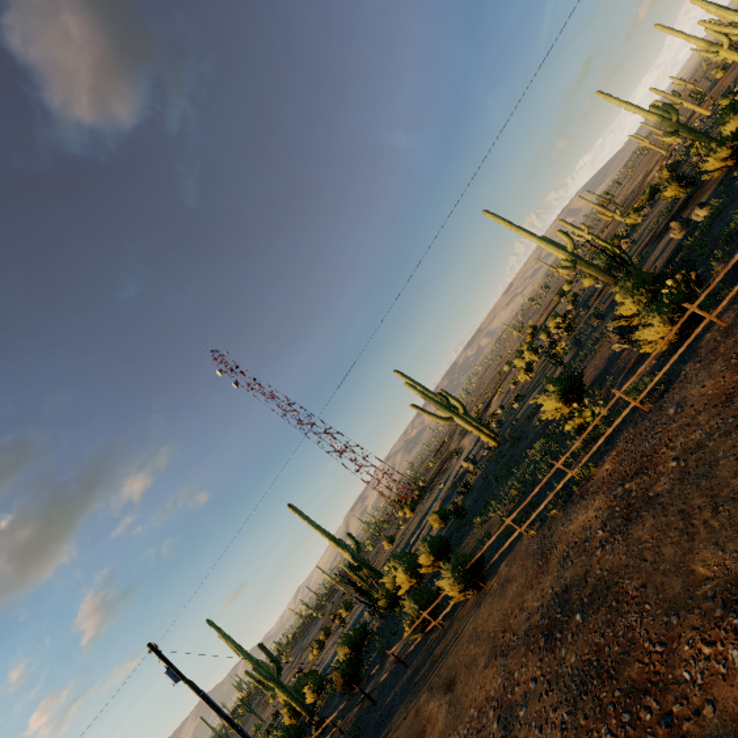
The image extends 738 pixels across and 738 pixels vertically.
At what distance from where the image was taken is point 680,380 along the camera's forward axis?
34.9 feet

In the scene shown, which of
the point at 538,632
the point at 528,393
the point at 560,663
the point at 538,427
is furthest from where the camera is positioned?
the point at 528,393

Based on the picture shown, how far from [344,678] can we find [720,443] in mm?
20820

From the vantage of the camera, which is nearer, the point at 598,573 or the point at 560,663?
the point at 560,663

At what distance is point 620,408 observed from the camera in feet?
41.9

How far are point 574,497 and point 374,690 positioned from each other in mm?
12875

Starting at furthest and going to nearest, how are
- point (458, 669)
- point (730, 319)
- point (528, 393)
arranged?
point (528, 393) → point (458, 669) → point (730, 319)

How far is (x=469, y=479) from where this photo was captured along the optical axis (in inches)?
1244

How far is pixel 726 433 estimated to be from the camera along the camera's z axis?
7.37m

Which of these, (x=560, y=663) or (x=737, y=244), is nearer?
(x=560, y=663)

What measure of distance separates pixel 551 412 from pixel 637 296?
5645mm

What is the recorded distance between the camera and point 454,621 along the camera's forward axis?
14.4m

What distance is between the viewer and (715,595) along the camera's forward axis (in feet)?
17.3

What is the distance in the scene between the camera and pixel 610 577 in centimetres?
765

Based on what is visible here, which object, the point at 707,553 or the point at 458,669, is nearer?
the point at 707,553

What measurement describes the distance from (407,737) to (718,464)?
10.9 m

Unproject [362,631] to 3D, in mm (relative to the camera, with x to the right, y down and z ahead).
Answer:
(-393, 16673, 25859)

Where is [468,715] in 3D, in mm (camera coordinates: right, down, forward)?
(2191, 7608, 8961)

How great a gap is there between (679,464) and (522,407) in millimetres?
26810

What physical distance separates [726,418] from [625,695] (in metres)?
5.03

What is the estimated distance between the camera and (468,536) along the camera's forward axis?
20635 mm

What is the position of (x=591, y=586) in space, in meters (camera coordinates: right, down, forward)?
(4.25, 4.17, 7.99)

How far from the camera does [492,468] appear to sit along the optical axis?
27.4 metres
